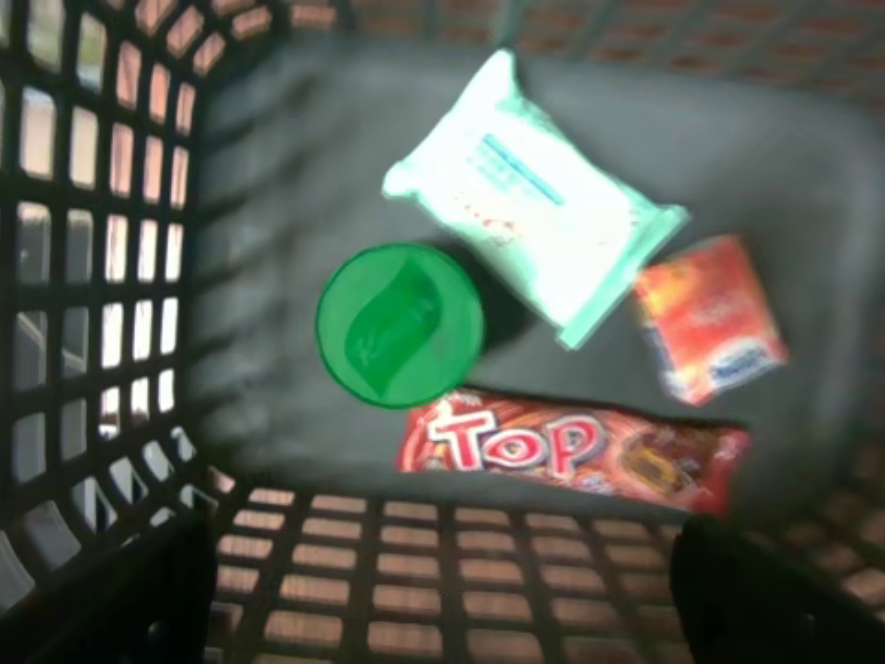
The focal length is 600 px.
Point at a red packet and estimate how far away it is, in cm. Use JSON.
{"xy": [699, 294], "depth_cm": 29.6}
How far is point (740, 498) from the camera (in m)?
0.319
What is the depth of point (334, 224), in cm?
30.8
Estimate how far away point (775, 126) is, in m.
0.308
